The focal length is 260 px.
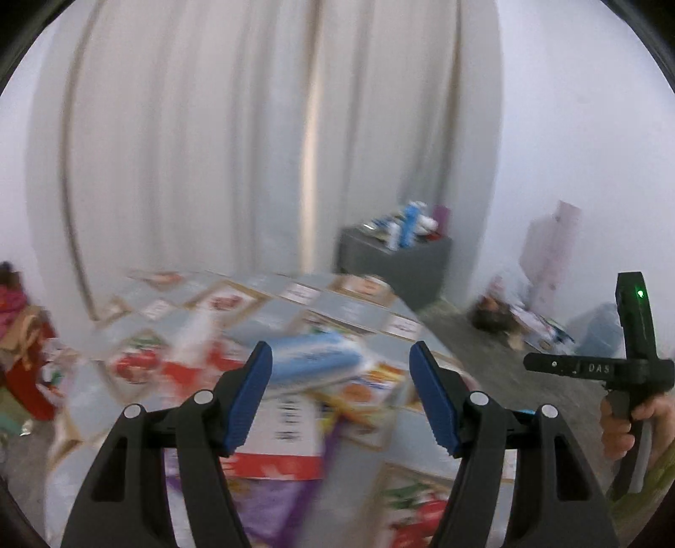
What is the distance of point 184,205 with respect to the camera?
87.8 cm

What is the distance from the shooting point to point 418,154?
47.01 inches

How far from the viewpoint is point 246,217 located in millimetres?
1021

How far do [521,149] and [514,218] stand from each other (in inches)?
15.69

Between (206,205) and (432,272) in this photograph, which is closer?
(206,205)

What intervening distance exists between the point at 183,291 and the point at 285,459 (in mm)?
405

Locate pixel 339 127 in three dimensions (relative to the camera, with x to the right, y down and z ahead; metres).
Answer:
(0.011, -0.616, 0.891)

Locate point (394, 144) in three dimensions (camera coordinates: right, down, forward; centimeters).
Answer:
(27.6, -66.9, 109.6)

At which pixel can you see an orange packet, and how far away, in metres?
(371,392), 0.282 metres

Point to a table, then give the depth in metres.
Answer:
(359, 312), 0.453 metres

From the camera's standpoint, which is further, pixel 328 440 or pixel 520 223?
pixel 520 223

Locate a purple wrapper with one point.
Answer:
(270, 506)

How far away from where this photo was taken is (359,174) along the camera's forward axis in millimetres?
1081

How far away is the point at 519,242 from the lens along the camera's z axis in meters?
1.281

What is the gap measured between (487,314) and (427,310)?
12.65 inches

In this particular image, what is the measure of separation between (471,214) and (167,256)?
1.453m

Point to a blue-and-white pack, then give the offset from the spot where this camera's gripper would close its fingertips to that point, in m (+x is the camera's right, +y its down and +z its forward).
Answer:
(312,358), offset (-0.027, 0.049, 0.150)

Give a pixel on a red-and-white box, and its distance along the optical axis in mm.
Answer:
(274, 447), 198 mm

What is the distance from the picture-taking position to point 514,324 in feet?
3.562

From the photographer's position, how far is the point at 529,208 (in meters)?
1.184

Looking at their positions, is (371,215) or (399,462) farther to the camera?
(371,215)

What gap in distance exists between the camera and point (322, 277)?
1.835 ft
